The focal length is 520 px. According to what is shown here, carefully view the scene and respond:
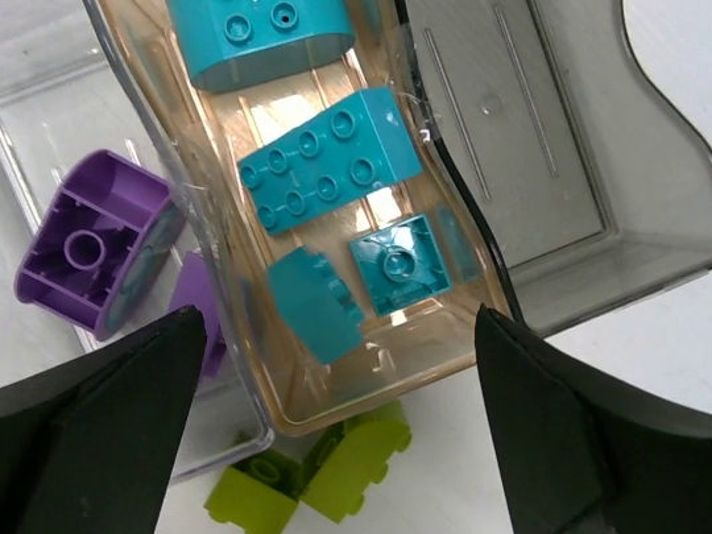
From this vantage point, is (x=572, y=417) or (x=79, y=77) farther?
(x=79, y=77)

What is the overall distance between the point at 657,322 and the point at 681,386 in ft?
0.110

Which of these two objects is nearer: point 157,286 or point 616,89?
point 616,89

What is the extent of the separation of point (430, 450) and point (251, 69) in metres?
0.177

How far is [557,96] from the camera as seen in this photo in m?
0.220

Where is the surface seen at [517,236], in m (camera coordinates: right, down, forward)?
(0.071, -0.013, 0.225)

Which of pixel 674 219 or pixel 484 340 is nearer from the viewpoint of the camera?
pixel 484 340

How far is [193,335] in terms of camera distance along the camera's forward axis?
14.4cm

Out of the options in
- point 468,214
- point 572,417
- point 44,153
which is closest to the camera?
point 572,417

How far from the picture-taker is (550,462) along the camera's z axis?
0.303ft

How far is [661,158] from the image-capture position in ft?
0.602

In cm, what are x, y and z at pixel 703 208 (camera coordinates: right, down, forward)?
(11.7, -2.0, 17.1)

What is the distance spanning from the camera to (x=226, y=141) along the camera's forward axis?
0.700 feet

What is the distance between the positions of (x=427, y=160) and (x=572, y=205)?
0.285 feet

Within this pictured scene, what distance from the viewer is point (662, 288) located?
0.544 ft

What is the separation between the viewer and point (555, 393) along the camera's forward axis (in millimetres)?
90

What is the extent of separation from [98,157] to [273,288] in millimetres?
76

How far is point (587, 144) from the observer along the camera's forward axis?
22.2cm

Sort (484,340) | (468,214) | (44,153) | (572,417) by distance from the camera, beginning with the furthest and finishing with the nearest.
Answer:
1. (44,153)
2. (468,214)
3. (484,340)
4. (572,417)

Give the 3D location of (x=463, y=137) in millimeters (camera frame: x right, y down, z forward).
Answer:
(46, -55, 220)

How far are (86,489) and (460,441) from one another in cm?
17.7

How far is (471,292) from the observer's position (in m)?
0.184

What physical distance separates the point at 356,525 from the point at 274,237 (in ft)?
0.442
